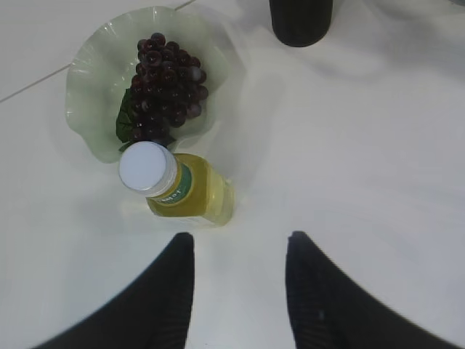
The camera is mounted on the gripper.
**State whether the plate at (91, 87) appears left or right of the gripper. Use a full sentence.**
For alignment with the plate at (91, 87), the direction of travel is left.

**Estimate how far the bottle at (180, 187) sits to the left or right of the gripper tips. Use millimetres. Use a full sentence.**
Laterally, the bottle at (180, 187) lies away from the gripper tips by 46 millimeters to the left.

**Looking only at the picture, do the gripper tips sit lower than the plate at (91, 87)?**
Yes.

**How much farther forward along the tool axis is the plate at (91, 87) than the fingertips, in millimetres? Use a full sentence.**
The forward distance from the fingertips along the gripper's axis to the plate at (91, 87) is 399 millimeters.

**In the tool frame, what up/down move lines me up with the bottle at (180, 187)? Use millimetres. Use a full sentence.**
The up/down move of the end effector in its own frame that lines it up with the bottle at (180, 187) is 53 millimeters down.

